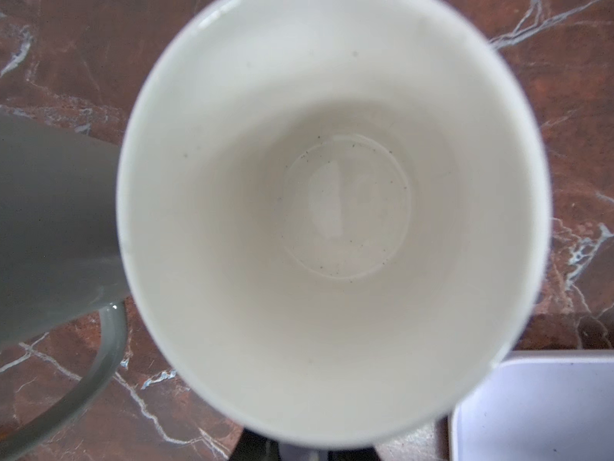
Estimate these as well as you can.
Where along the depth axis is point (588, 403), counting from the camera? Use centimetres. No need to be exact.
=> Approximately 13 cm.
Please compute the straight-line distance between point (9, 441) and point (2, 355). Use centimetres. No need to be exact.
=> Approximately 15 cm.
Need depth of point (253, 443) from the camera. Use centimetres. No need to be exact.
=> Approximately 6 cm.
